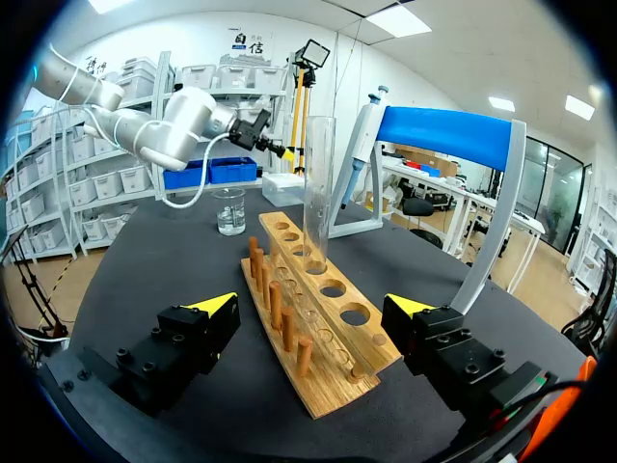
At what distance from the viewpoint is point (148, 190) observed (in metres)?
1.334

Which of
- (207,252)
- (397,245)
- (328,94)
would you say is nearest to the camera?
(207,252)

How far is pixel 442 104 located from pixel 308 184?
5138 millimetres

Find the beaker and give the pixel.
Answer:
(229, 210)

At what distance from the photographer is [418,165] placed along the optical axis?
1.892m

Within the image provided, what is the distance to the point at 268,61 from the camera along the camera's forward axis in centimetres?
172.9

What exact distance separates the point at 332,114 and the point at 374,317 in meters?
2.759

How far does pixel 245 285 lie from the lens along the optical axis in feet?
0.880

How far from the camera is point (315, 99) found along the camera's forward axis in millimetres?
2223

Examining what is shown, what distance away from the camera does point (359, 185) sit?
118.04 inches

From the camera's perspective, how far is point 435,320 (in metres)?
0.063

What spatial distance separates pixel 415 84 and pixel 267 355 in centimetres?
437.1

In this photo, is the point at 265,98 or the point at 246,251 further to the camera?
the point at 265,98

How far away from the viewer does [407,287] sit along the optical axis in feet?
0.921

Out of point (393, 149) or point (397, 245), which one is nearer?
point (397, 245)

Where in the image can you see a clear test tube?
(317, 193)

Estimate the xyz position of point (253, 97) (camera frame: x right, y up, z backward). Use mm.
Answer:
(-584, 1251, -1651)

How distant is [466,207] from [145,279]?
2.042 m

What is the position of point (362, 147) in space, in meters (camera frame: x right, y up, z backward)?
(0.079, 0.125, -0.302)

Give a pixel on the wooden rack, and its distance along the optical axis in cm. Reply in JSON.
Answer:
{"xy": [333, 363], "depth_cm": 15.7}
